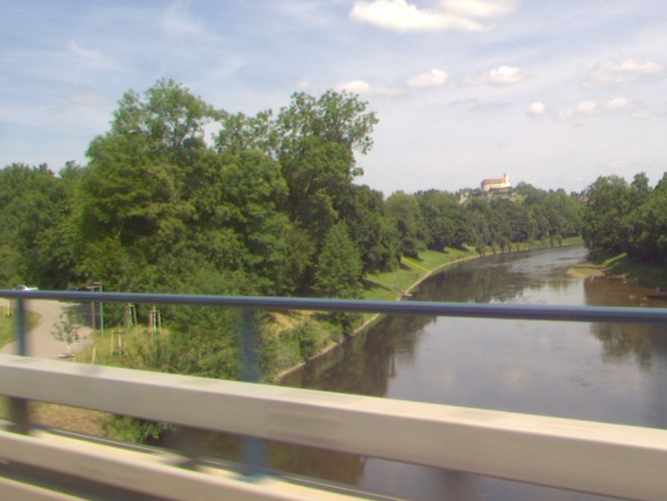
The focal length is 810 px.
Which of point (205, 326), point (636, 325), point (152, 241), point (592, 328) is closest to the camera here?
point (636, 325)

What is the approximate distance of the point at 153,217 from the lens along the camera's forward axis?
70.8 metres

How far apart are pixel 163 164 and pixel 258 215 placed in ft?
29.5

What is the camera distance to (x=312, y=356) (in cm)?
7515

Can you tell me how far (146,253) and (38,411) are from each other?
230 ft

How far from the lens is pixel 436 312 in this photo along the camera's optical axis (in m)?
3.68

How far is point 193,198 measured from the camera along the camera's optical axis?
74.7 m

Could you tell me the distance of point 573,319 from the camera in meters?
3.18

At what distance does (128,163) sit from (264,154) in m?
11.9

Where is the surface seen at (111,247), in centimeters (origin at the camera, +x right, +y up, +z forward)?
(-1760, 22, 7049)

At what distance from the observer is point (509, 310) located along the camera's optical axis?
11.4ft

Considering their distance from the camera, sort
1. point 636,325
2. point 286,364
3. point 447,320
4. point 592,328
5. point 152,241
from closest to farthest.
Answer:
point 636,325, point 592,328, point 447,320, point 286,364, point 152,241

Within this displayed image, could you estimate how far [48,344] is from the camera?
2470 inches

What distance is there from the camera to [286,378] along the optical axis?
68693mm

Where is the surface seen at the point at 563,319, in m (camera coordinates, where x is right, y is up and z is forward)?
(0.94, -0.28, 3.21)

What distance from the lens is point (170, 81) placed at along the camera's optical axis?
77150mm

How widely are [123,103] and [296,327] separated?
24263 millimetres

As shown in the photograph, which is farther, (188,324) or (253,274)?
(253,274)

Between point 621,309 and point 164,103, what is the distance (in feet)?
241

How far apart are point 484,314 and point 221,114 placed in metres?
76.5

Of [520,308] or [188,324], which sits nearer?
[520,308]

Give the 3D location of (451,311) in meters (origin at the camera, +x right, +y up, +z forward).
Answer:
(0.53, -0.27, 3.63)

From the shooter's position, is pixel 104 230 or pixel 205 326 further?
pixel 104 230
